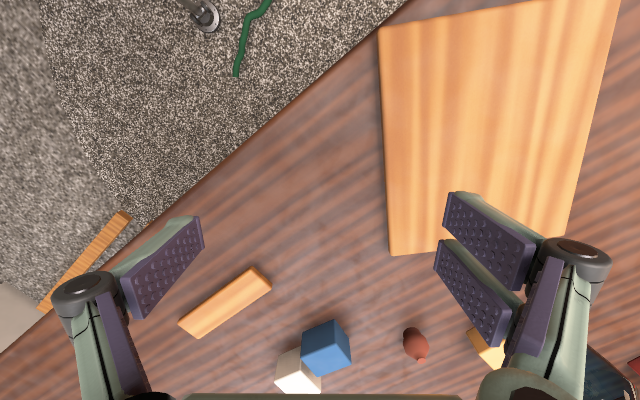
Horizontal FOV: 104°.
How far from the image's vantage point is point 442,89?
0.841ft

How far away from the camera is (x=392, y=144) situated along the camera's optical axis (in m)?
0.277

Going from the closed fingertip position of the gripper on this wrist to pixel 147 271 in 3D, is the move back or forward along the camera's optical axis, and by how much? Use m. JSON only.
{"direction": "back", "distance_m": 0.040}

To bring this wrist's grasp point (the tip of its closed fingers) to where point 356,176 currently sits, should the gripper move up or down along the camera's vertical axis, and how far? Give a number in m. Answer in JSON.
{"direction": "up", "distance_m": 0.045}

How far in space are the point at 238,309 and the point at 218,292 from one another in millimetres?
39

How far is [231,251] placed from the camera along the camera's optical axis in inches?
13.72

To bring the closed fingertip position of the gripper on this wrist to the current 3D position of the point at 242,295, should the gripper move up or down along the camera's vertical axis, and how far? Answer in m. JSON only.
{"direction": "down", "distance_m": 0.120}

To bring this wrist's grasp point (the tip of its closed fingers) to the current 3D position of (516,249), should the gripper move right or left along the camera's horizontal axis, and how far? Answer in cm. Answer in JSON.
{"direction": "right", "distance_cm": 6.1}

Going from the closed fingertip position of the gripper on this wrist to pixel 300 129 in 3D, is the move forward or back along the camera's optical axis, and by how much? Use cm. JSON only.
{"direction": "forward", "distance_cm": 15.7}

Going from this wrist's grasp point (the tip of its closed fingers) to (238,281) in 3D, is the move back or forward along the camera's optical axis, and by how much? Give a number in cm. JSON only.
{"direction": "forward", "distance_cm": 22.2}

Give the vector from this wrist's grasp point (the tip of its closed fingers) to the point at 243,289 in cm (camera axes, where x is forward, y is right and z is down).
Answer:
(22.7, -10.8, 11.0)

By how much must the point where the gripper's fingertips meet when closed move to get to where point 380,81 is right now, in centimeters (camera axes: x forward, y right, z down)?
(12.8, 6.1, -13.6)

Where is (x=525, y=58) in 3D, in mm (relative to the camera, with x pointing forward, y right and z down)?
(246, 199, -137)

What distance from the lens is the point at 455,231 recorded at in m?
0.115

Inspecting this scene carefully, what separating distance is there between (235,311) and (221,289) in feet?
0.135

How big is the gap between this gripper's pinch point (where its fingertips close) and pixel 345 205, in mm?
195

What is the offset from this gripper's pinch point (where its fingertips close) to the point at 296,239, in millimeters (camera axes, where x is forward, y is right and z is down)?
(211, -32, 37)

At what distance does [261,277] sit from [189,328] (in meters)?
0.149

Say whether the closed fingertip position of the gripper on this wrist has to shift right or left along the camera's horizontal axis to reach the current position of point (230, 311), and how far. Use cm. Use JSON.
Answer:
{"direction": "left", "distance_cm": 13.2}

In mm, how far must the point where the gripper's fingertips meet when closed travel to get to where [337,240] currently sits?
216
